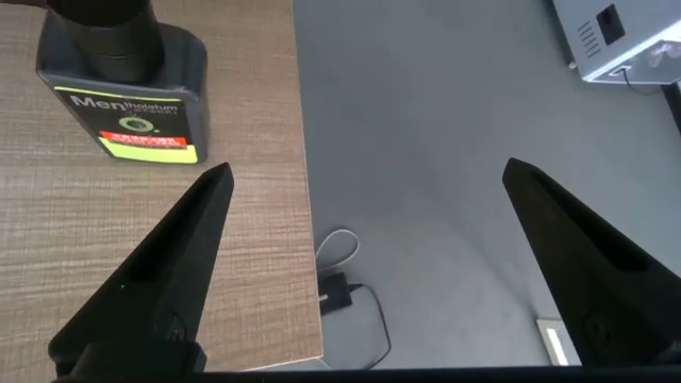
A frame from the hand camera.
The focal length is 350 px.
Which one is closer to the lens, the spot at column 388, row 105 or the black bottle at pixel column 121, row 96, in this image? the black bottle at pixel column 121, row 96
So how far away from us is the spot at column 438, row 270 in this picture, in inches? about 44.0 inches
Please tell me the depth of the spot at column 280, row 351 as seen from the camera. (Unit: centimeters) about 24.1 centimeters
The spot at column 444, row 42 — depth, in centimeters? about 141.4 centimeters
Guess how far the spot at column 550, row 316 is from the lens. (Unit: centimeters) about 122.0 centimeters
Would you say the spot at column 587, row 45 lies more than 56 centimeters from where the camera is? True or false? true
